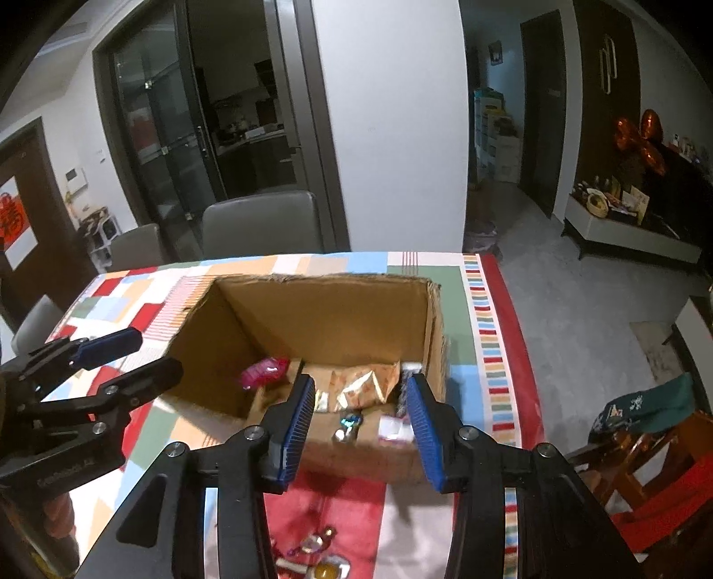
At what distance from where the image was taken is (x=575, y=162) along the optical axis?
1.453 meters

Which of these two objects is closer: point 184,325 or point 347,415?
point 184,325

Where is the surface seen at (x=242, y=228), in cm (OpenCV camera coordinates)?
(-30.7, -20.4, 64.9)

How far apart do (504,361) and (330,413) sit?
23.5cm

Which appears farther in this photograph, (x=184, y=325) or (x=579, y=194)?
(x=579, y=194)

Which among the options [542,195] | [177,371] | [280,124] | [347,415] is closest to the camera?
[177,371]

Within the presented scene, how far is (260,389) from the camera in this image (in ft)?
1.095

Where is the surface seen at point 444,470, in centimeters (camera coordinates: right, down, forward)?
(2.4, 4.6, 6.5)

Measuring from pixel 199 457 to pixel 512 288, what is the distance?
1.715 metres

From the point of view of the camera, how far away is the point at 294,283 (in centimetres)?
25.8

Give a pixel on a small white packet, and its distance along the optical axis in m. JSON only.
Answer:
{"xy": [394, 428], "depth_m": 0.265}

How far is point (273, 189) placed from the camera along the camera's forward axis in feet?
10.286

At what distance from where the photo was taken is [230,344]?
305 mm

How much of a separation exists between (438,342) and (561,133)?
2.666 metres

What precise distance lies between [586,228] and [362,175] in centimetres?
165.1

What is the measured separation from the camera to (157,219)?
61.52 inches

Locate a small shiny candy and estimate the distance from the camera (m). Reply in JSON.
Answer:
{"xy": [350, 422], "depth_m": 0.281}

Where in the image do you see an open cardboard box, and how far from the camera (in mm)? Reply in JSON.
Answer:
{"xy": [312, 282], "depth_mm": 254}

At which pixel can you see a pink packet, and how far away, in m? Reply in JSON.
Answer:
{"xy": [265, 372], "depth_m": 0.304}

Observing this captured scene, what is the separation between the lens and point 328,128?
1027 mm

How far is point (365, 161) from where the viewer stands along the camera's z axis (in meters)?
1.125
